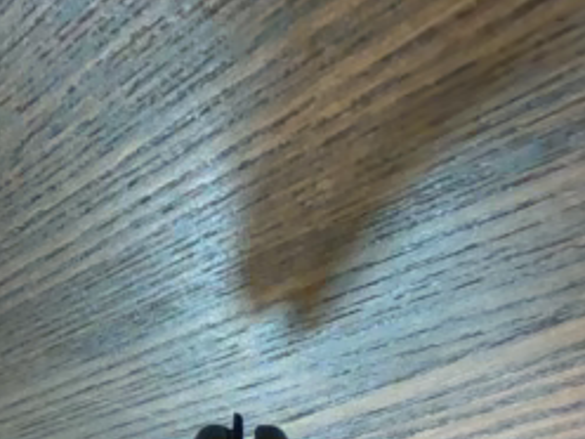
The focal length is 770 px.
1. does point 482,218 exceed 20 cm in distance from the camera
No
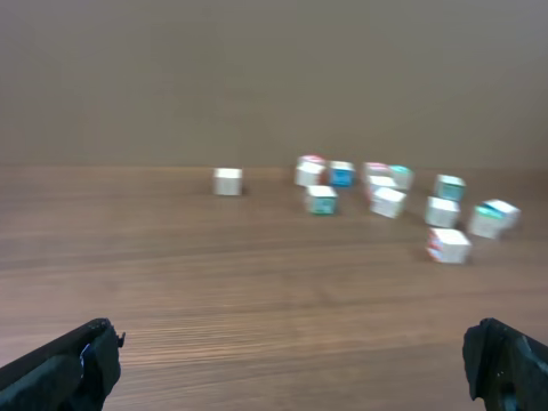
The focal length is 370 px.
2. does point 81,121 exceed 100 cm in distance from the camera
No
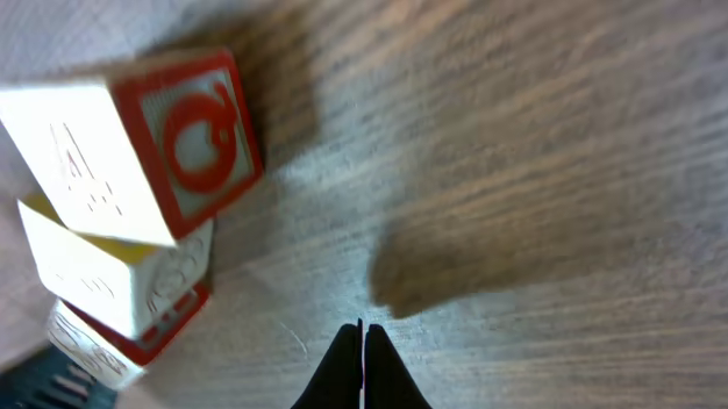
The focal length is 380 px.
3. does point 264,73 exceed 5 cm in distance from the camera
Yes
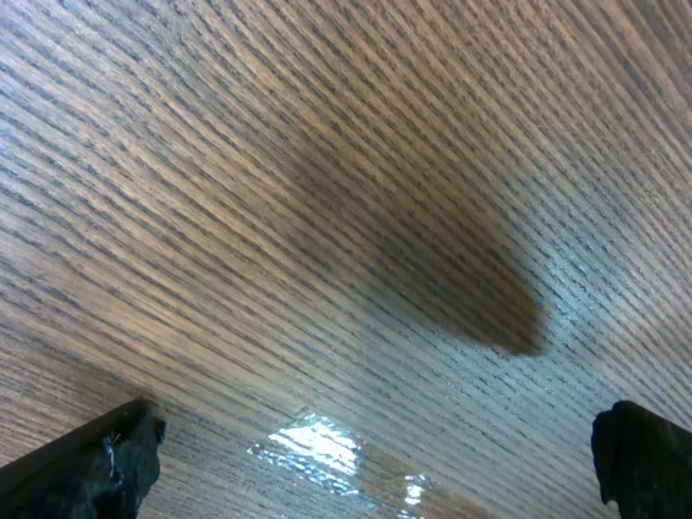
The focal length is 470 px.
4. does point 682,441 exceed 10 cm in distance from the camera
No
